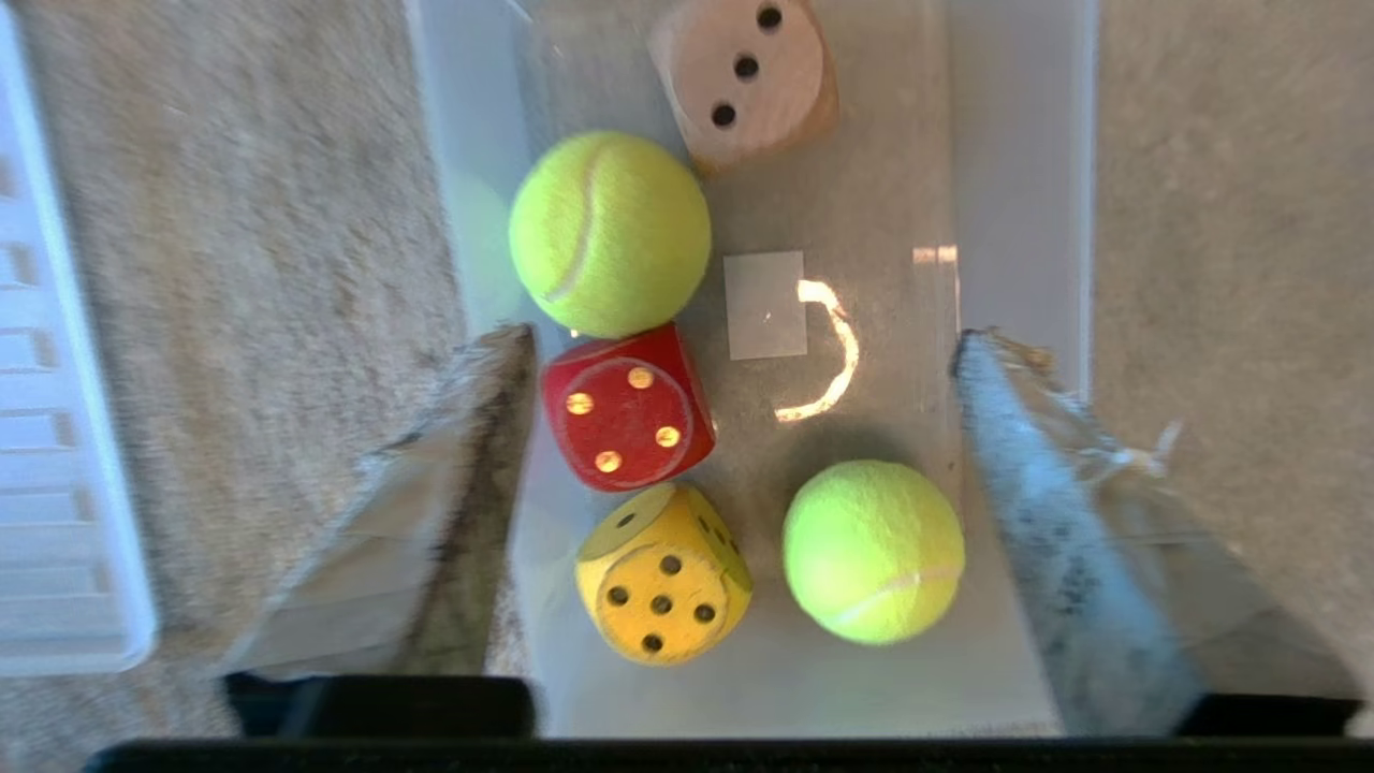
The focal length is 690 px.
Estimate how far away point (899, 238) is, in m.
0.276
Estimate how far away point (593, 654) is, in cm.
31.5
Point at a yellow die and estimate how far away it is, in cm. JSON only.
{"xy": [666, 583], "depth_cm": 24.8}
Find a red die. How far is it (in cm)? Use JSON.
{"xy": [623, 390], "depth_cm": 23.0}
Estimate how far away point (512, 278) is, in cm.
28.4
